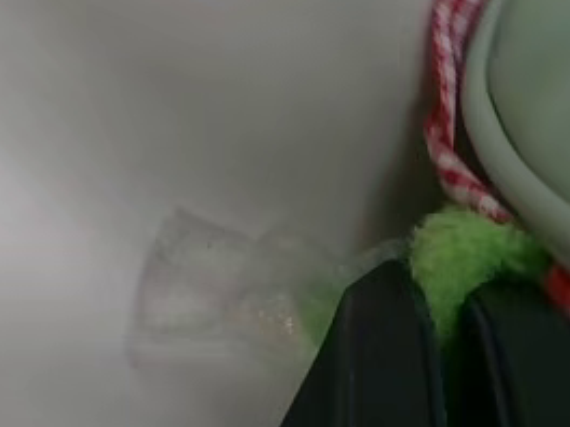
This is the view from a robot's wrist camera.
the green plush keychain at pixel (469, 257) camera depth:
3 in
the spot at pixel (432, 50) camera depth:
4 in
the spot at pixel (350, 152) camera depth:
4 in
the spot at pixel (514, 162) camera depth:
3 in
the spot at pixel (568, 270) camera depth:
3 in
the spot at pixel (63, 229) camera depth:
4 in
